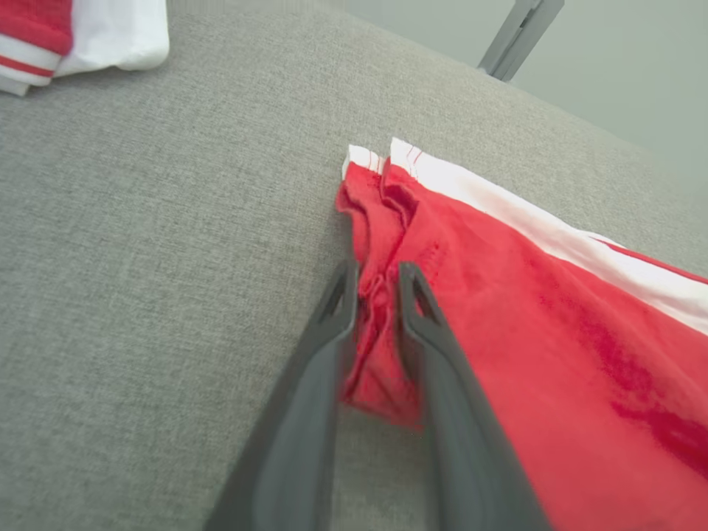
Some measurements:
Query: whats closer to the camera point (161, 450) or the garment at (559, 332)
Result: Point (161, 450).
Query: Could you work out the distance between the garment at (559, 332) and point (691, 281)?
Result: About 118mm.
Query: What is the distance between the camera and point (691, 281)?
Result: About 202mm.
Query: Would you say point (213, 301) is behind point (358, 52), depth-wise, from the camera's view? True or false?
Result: False.
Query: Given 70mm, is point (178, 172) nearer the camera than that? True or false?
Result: False.
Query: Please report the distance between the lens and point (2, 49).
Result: About 142mm.
